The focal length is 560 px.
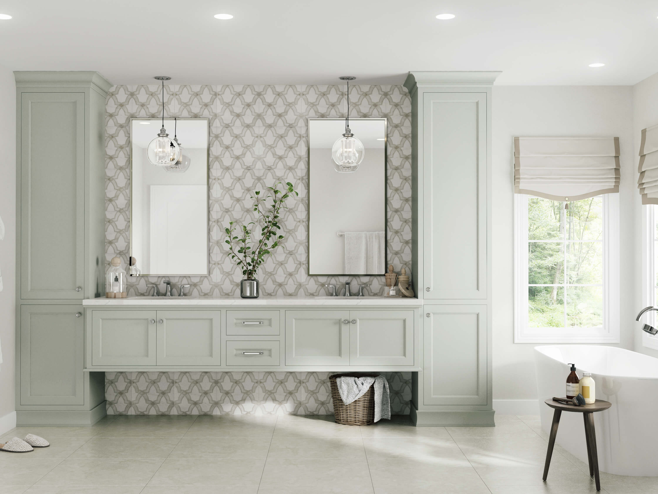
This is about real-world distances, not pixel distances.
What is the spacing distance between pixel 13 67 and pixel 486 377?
4110mm

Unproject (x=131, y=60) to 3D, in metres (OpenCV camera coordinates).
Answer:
(-1.37, -1.29, 3.86)

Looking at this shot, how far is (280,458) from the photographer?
11.4 feet

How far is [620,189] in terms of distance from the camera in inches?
178

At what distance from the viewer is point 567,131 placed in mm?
4539

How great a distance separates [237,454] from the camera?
3.56 meters

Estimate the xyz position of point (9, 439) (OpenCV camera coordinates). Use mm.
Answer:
(-2179, 1312, 3784)

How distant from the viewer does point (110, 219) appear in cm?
444

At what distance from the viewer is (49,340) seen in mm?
4100

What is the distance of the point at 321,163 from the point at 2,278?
249 centimetres

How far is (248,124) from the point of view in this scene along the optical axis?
449cm

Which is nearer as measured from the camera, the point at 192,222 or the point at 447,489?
the point at 447,489

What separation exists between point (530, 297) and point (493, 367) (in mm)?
645

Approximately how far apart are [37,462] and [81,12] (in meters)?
2.66

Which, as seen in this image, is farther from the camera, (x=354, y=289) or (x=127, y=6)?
(x=354, y=289)

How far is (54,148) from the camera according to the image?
413 centimetres

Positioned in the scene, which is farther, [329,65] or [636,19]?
[329,65]

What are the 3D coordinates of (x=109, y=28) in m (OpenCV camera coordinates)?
(-1.30, -1.29, 3.27)

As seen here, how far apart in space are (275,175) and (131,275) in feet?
4.59

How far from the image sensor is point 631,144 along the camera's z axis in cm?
453

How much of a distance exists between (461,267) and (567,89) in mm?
1731
